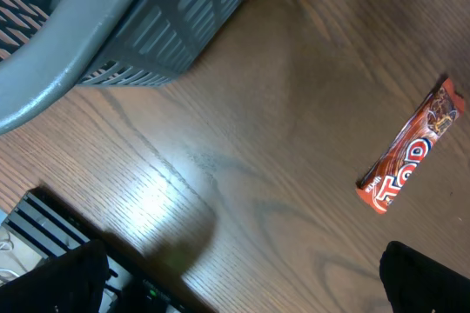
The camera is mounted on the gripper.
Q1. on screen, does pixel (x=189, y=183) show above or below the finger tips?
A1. above

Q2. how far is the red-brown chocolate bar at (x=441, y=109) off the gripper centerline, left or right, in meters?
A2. right 0.244 meters

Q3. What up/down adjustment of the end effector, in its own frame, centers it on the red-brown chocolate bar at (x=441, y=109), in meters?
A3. down 0.027 meters

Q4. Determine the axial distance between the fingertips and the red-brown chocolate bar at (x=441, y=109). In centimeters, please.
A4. 26.6 centimeters

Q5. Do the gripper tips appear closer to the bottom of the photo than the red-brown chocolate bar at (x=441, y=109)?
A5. yes

